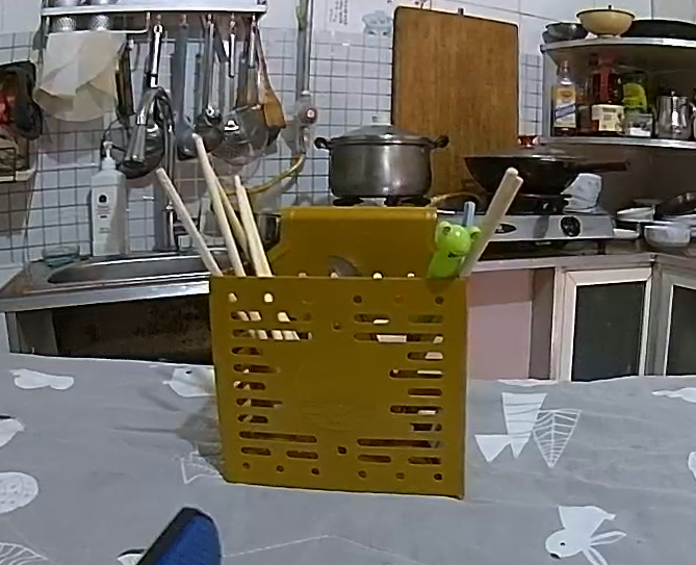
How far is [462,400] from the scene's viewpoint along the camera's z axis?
357 millimetres

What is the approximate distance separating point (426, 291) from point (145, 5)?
145.1cm

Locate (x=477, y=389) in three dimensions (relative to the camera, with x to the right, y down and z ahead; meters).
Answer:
(0.107, 0.089, 0.522)

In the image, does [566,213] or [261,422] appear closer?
[261,422]

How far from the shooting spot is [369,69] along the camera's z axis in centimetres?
179.9

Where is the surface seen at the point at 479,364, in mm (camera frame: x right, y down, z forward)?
(302, 190, 1454)

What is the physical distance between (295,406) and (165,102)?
4.165 ft

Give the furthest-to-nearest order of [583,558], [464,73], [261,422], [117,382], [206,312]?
[464,73], [206,312], [117,382], [261,422], [583,558]

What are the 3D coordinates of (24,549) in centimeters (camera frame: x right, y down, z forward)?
(-18.5, 13.9, 29.8)

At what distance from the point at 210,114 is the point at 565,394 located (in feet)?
4.451

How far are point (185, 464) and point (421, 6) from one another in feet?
5.703

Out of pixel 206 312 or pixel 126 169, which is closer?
pixel 206 312

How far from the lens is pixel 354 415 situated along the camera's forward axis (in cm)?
36.9

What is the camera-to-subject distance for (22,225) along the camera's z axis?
5.058 ft

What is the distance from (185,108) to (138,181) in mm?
222

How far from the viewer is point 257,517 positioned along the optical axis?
0.345 meters

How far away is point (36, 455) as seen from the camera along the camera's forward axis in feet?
1.359

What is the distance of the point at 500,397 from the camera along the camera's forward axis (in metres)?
0.500

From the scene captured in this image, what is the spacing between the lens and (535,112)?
200.8 centimetres

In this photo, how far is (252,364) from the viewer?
37.7 centimetres

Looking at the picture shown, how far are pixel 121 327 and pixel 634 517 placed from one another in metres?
1.065

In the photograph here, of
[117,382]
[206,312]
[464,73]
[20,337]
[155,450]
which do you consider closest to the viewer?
[155,450]
